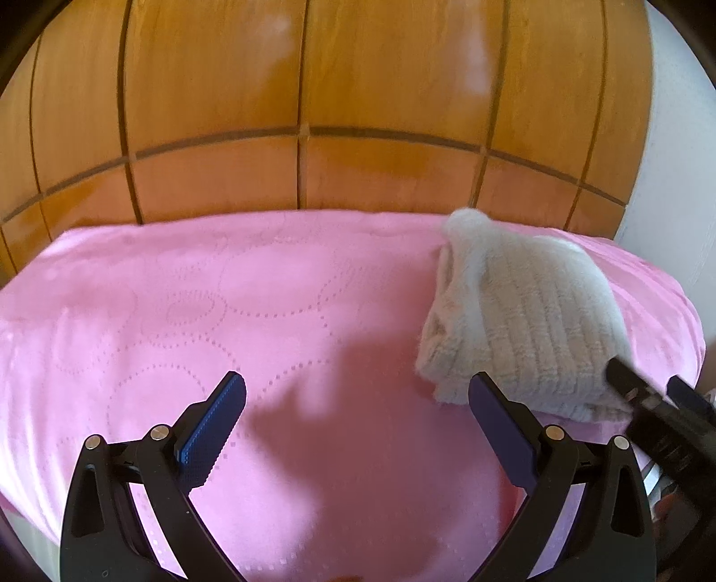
Distance from camera: which is greater, the wooden panelled wall at column 313, row 111 or the spot at column 366, row 182?
A: the spot at column 366, row 182
B: the wooden panelled wall at column 313, row 111
A
Is the spot at column 247, row 147 out past 770 mm from the camera?
A: Yes
B: No
B
Between the spot at column 149, row 415 and the spot at column 238, row 207, which is further from where the shot was taken?
A: the spot at column 238, row 207
B: the spot at column 149, row 415
A
Is the spot at column 266, row 475 at less than 350 mm from the camera?
A: No
B: Yes
B
From where this photo was taken, how far away is the spot at column 226, row 234?
A: 394 mm
B: 718 mm
A
Tell me the distance from the camera to the spot at column 313, row 184.
A: 272 mm
B: 473 mm
B
